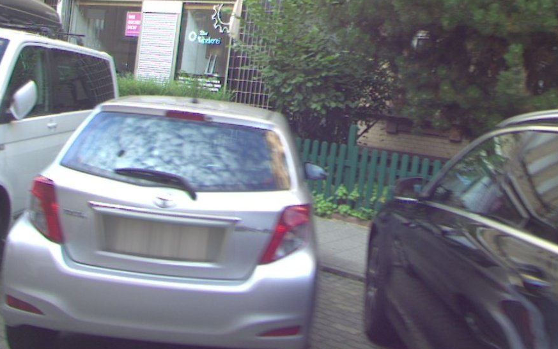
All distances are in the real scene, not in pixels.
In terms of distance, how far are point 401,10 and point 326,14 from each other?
1292mm

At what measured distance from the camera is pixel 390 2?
841 centimetres

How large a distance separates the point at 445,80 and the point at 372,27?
4.30 ft

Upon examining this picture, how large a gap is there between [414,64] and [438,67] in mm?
326

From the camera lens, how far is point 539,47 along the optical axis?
7.92 meters

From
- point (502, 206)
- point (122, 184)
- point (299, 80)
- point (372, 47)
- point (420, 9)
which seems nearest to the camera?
point (502, 206)

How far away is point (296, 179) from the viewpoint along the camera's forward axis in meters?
3.48

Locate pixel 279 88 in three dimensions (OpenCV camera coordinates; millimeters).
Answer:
(21, -1305, 9894)

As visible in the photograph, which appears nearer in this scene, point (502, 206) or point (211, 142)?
point (502, 206)

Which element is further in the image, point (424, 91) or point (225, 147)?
point (424, 91)

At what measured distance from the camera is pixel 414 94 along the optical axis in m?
7.95

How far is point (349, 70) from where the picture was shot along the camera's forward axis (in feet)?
33.8

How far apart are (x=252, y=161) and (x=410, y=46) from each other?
610cm

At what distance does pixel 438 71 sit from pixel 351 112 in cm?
209

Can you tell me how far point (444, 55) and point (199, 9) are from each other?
8.29 meters

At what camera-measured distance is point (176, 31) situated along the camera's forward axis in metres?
15.3

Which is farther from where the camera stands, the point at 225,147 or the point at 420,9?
the point at 420,9

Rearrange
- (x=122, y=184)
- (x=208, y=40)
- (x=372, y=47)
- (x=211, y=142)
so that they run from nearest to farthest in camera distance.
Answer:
(x=122, y=184)
(x=211, y=142)
(x=372, y=47)
(x=208, y=40)

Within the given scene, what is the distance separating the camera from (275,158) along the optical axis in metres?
3.42

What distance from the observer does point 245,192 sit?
3235mm

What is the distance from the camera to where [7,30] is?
6.01 m

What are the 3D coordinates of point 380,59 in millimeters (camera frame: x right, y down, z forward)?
(1449, -1574, 8854)

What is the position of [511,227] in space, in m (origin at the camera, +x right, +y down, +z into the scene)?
(0.87, 0.19, 2.35)
